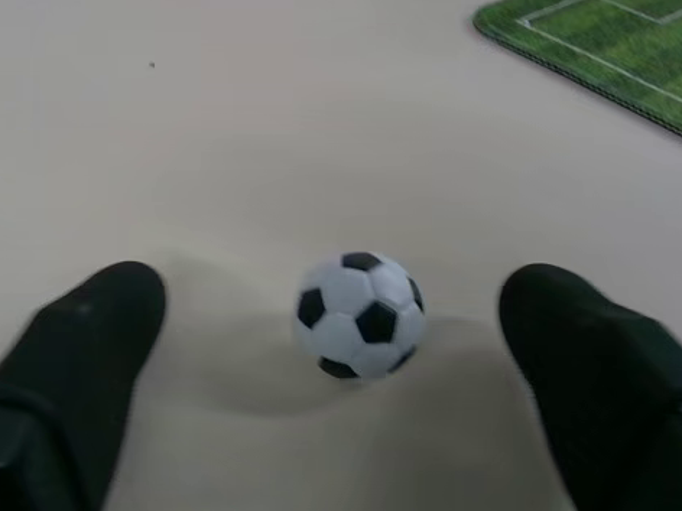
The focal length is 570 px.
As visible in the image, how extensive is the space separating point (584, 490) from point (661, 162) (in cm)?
11.0

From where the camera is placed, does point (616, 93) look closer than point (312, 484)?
No

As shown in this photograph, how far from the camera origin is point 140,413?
8.9 cm

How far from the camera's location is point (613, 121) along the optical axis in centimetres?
16.8

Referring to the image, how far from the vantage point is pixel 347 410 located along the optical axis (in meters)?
0.095

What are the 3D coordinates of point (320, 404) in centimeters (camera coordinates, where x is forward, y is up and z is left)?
(9.5, -2.5, 0.4)

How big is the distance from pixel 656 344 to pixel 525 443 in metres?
0.030

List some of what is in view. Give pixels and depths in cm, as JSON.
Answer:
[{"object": "soccer ball", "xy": [361, 315], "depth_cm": 9.0}]

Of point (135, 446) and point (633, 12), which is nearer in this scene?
point (135, 446)

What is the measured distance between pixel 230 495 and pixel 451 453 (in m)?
0.035

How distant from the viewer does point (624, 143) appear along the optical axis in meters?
0.161

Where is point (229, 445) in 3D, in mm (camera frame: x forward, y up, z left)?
(88, -30, 18)

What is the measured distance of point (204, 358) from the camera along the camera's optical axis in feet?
0.323

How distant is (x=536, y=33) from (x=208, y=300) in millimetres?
158

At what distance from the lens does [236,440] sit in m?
0.089

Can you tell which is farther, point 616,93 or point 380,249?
point 616,93

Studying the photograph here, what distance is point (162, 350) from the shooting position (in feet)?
0.324

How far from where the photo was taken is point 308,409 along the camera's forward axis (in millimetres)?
94
